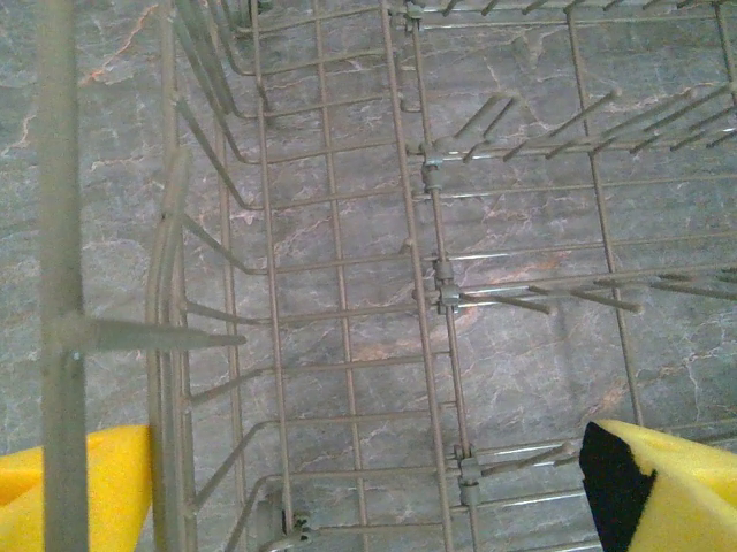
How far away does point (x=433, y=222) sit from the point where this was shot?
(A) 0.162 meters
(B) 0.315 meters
B
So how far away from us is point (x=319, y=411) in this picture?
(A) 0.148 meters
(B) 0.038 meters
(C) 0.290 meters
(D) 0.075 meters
C
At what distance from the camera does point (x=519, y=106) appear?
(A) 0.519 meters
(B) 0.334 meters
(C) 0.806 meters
B
